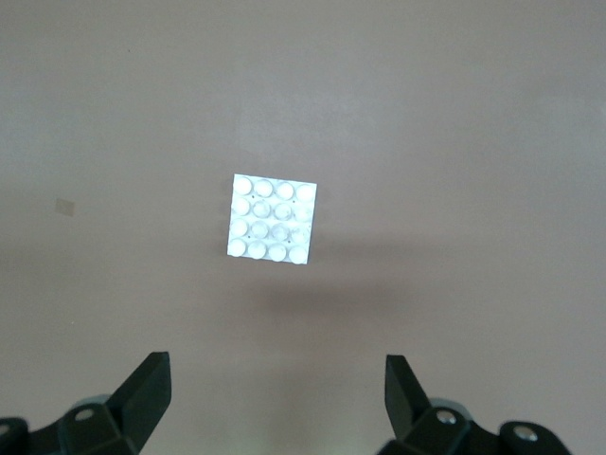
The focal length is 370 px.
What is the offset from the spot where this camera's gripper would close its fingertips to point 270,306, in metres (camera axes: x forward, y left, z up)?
(0.437, 0.047, -0.067)

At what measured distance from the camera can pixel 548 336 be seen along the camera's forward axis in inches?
23.74

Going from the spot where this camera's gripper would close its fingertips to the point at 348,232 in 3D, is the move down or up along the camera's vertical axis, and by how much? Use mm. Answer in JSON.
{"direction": "up", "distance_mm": 54}

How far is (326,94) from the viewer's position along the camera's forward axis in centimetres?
54.8

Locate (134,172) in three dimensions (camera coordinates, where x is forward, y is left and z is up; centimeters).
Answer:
(56.8, 26.6, 8.9)

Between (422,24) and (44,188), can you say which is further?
(44,188)

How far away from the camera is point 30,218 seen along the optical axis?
1.904ft

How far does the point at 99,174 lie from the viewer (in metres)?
0.569

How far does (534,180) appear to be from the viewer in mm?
564

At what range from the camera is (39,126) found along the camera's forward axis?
1.832 feet

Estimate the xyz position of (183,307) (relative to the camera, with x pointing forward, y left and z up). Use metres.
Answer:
(0.602, 0.201, -0.129)

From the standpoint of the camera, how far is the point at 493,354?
0.609 meters

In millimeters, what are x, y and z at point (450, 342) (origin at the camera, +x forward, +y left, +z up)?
(606, -241, -189)

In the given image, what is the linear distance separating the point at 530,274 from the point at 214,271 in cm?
51.1

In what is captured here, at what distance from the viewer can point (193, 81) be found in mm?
547

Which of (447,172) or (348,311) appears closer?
(447,172)

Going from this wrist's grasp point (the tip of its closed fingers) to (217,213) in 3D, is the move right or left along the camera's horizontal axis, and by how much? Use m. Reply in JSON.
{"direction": "left", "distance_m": 0.128}

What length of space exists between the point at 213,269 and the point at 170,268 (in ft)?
0.227

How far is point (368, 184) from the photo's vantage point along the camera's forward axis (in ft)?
1.866

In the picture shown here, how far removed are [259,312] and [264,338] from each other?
0.047 meters

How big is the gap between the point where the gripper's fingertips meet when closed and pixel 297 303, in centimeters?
44.0

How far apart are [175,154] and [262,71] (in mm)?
183

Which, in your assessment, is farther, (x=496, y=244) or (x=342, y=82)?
(x=496, y=244)

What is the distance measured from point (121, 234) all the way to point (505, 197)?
609 millimetres

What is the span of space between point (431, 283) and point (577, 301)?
0.243m
